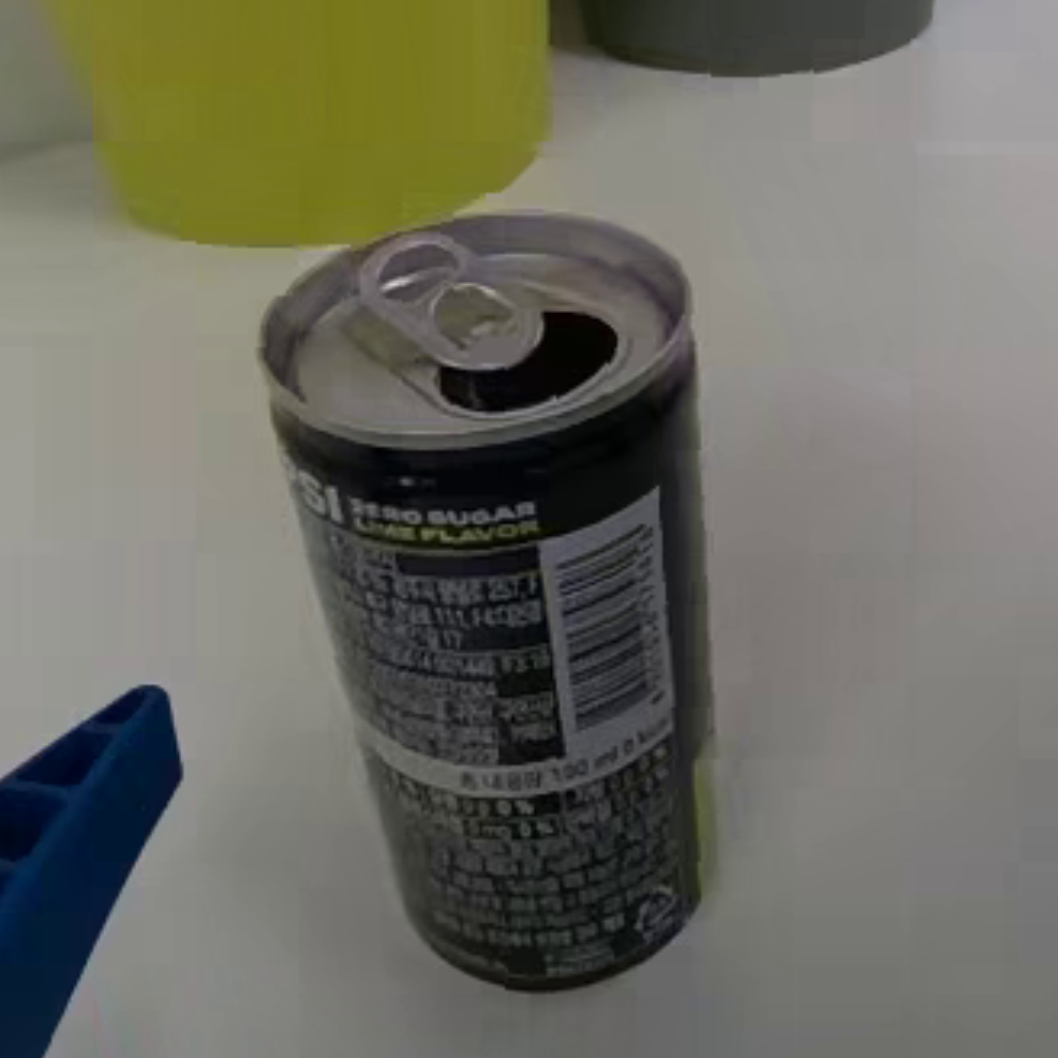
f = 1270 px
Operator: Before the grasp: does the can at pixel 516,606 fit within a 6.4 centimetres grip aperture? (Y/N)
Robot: Y
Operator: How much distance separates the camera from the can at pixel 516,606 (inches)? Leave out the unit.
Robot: 5.7
